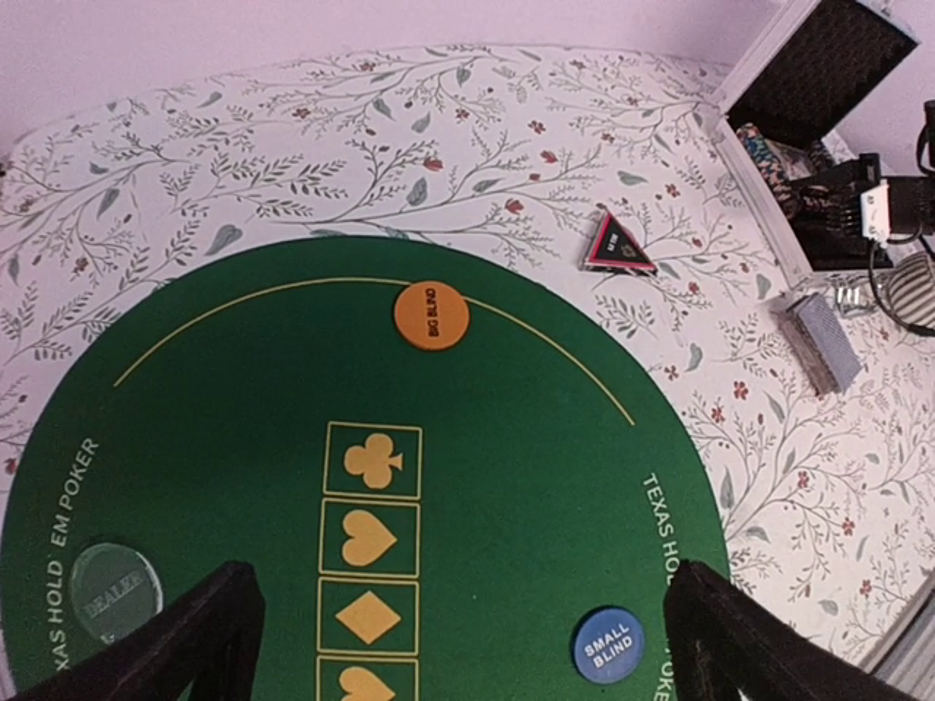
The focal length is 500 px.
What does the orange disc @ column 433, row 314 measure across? 4.9 centimeters
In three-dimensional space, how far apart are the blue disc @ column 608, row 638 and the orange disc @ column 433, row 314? 23.2 centimeters
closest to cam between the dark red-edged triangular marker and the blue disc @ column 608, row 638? The blue disc
